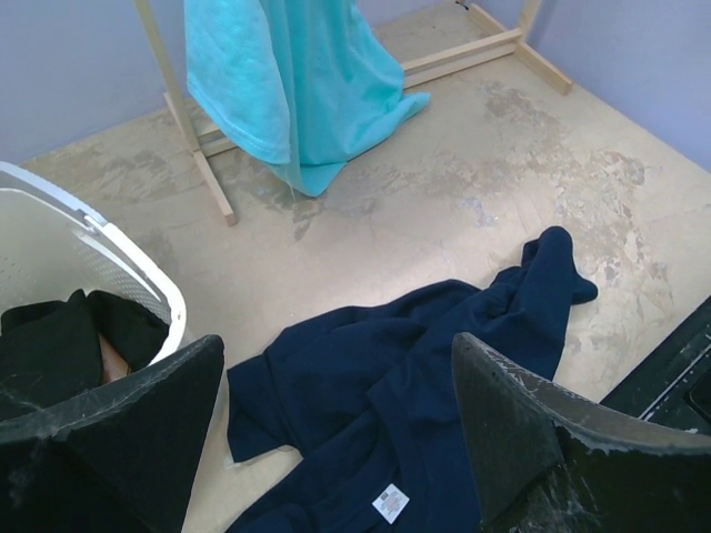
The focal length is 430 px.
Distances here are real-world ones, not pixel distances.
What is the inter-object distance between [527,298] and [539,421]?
1.191ft

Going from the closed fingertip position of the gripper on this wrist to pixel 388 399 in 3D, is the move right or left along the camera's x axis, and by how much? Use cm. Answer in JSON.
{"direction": "right", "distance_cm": 3.2}

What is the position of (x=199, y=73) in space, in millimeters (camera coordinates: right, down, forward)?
(-128, -156, 339)

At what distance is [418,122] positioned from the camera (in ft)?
2.23

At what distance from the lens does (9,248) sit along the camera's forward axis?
1.307 ft

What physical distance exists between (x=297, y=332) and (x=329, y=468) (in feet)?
0.44

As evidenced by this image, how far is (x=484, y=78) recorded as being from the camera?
74.6cm

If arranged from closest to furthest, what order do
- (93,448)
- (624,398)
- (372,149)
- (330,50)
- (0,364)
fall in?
(93,448), (0,364), (624,398), (330,50), (372,149)

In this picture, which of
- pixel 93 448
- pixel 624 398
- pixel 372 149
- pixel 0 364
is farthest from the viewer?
pixel 372 149

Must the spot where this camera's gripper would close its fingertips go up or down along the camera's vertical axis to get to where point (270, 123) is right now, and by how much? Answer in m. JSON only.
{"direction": "up", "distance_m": 0.141}

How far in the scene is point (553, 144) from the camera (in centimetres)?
66.7

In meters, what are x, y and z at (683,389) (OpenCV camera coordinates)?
(0.359, 0.132, 0.474)

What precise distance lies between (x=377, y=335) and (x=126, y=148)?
48.3cm

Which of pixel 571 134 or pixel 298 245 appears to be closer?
pixel 298 245

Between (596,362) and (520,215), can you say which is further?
(520,215)

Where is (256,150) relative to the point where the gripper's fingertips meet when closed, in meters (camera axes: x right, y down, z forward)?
(-0.077, -0.122, 0.201)

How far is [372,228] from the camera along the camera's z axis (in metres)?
0.57

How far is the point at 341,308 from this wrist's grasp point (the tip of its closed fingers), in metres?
0.34

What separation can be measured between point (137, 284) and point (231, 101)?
0.18 metres

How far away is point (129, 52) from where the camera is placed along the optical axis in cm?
59.9

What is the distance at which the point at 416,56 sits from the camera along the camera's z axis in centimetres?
77.4

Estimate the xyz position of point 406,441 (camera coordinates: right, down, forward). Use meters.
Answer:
(0.040, 0.151, 0.380)

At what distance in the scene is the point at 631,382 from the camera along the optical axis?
1.564ft

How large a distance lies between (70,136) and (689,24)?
915 millimetres

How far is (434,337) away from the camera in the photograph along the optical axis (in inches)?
15.44

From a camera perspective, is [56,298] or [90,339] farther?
[56,298]

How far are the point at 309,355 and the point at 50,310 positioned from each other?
0.895ft
